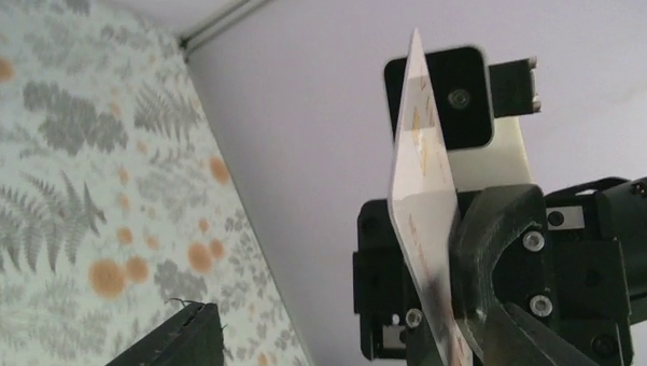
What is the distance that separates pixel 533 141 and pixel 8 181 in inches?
25.43

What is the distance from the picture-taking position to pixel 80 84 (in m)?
0.566

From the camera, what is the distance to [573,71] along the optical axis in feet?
2.114

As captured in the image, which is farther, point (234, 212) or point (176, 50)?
point (176, 50)

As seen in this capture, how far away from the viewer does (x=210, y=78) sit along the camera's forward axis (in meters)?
0.861

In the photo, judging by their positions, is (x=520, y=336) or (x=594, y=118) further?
(x=594, y=118)

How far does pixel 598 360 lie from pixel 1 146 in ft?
1.637

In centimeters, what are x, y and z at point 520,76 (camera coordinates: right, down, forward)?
(7.8, -4.2, 17.7)

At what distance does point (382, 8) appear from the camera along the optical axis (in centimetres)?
74.0

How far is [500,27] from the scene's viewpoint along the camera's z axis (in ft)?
2.220

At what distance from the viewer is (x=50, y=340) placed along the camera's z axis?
41.3 cm

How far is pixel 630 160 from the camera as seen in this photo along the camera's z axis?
24.62 inches

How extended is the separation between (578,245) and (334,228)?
0.623 m

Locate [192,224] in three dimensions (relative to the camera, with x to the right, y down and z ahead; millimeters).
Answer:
(-176, 55, 639)

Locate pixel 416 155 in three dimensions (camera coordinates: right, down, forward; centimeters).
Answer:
(2.0, -0.6, 9.8)

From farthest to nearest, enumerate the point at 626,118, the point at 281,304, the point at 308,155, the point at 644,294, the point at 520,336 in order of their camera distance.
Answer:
the point at 308,155 → the point at 281,304 → the point at 626,118 → the point at 644,294 → the point at 520,336

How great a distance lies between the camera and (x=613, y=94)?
628mm

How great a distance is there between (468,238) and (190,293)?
51.7cm

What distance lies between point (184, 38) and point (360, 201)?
44.2 centimetres

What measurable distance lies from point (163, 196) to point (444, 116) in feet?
1.629

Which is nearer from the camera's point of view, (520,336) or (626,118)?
(520,336)

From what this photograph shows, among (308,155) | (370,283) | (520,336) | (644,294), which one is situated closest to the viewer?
(520,336)

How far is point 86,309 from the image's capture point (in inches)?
17.90
